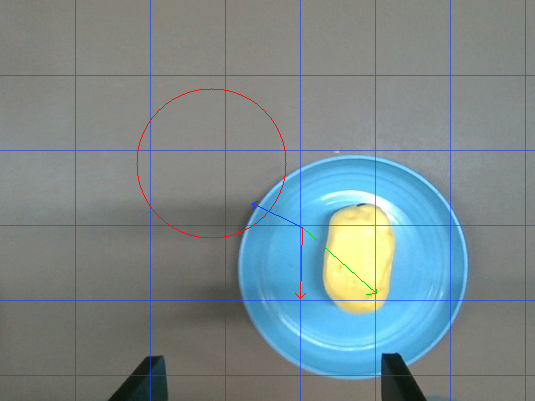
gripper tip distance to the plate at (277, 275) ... 169 mm
